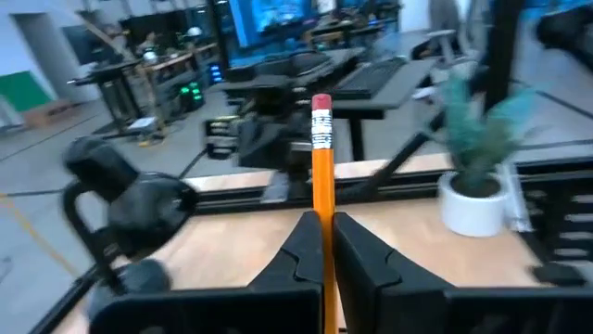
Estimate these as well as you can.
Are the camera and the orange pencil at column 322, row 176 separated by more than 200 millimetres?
no
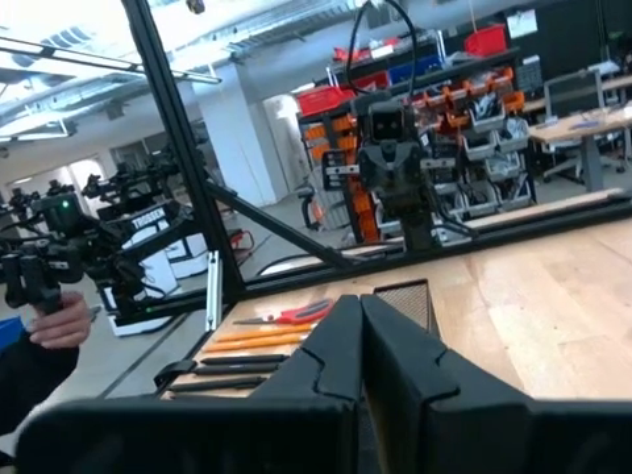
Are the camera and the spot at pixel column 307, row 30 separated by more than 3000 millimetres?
yes
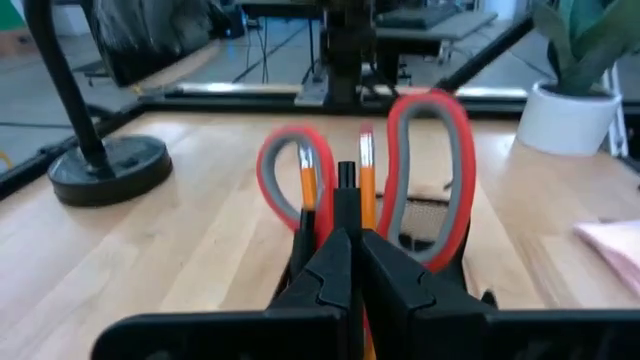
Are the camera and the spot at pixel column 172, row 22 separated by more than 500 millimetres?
no
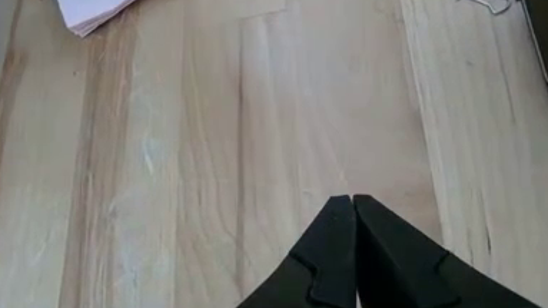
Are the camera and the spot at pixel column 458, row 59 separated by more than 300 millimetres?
no
